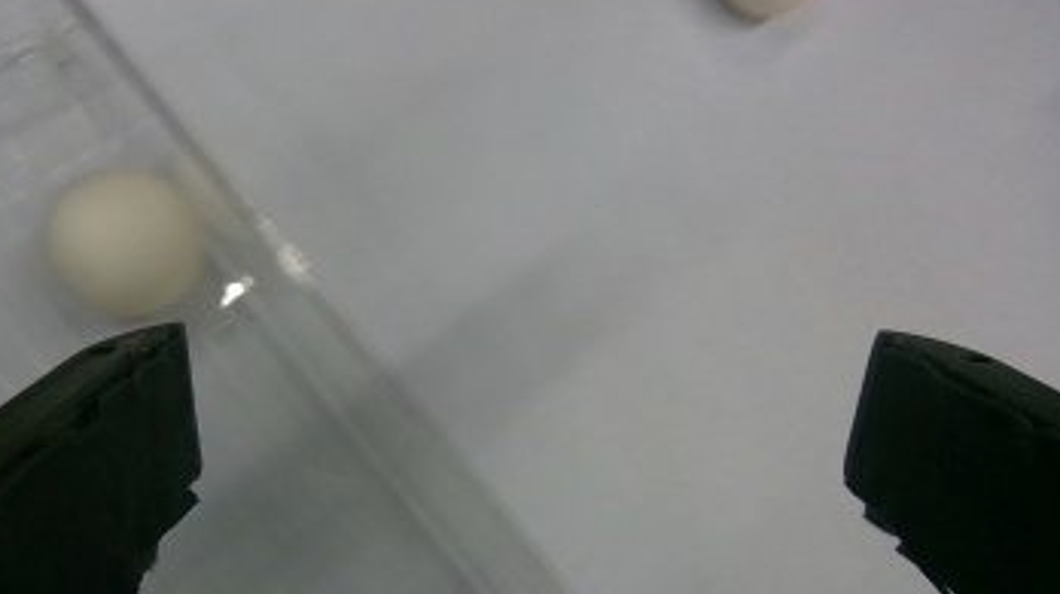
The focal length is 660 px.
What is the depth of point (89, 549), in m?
0.068
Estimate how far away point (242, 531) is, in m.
0.189
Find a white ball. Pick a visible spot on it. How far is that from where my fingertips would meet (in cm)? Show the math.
Where the fingertips would meet: pixel (516, 370), depth ≈ 11.4 cm
White ball: pixel (120, 233), depth ≈ 19.2 cm
Forward = object depth - fingertip depth = 19.2 - 11.4 = 7.8 cm
Right of the fingertips ≈ -10.9 cm
Down from the fingertips ≈ -3.5 cm
Total distance = sqrt(forward^2 + right^2 + down^2) = sqrt(7.8^2 + (-10.9)^2 + (-3.5)^2) = 13.9 cm
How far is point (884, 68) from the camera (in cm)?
27.3
